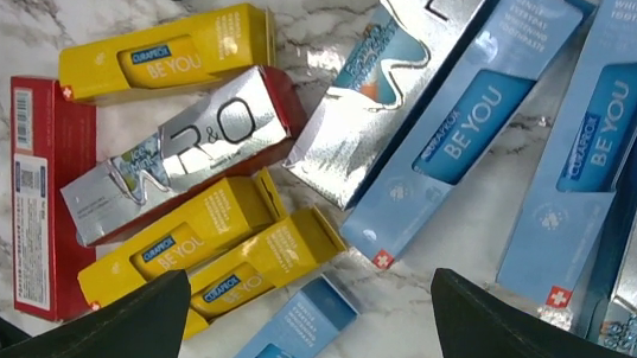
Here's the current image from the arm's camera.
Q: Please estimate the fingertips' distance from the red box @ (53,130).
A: Close to 28.0cm.
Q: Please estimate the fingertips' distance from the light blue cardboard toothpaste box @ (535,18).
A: Close to 17.2cm.
